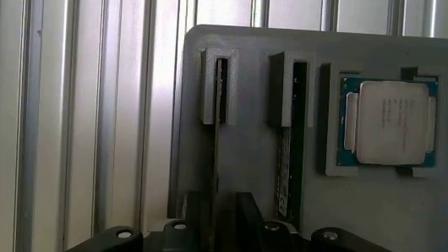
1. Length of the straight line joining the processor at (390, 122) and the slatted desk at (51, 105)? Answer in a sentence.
Between the processor and the slatted desk, the distance is 0.176 metres.
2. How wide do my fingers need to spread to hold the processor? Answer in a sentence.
Measured across, the processor comes to 0.051 metres.
